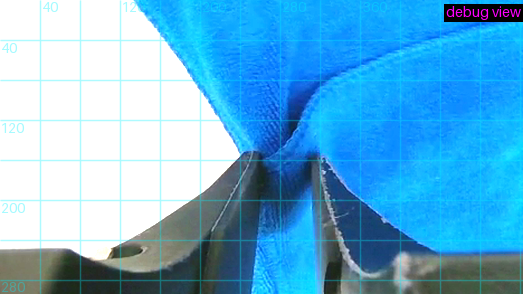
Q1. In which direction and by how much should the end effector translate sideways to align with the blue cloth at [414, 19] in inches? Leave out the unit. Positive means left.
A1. -1.8

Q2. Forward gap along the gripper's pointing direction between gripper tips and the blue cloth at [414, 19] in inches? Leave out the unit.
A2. 1.7

